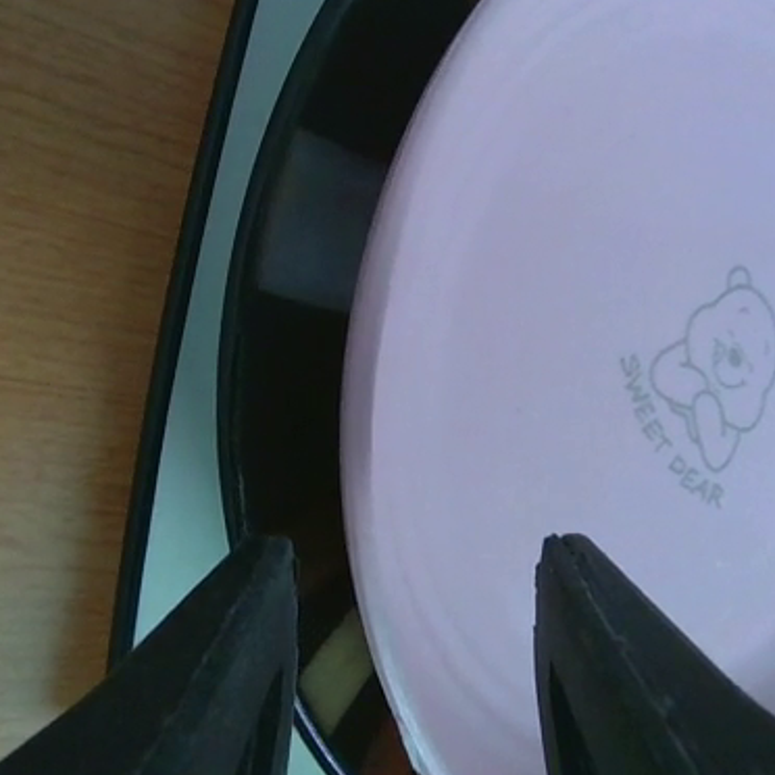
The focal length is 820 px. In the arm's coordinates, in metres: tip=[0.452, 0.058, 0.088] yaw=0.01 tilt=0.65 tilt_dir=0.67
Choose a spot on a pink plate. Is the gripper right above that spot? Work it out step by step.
Pink plate: pixel (711, 307)
Going straight down, the gripper lands at: (361, 550)
Error right in the picture: about 0.093 m
Error up in the picture: about 0.026 m
Picture right, in the arm's axes = (cos(yaw), sin(yaw)) = (cos(0.01), sin(0.01)) = (1.000, 0.010)
Picture up, in the arm's axes = (-sin(yaw), cos(yaw)) = (-0.010, 1.000)
Move = error right * picture right + error up * picture up = 0.093 * (1.000, 0.010) + 0.026 * (-0.010, 1.000) = (0.093, 0.027) m
Goal = tip + move = (0.452, 0.058) + (0.093, 0.027) = (0.545, 0.085) m
Length of the move = sqrt(0.093^2 + 0.027^2) = 0.097 m
Lined up (within 0.02 m)? 0.097 >= 0.02, so no
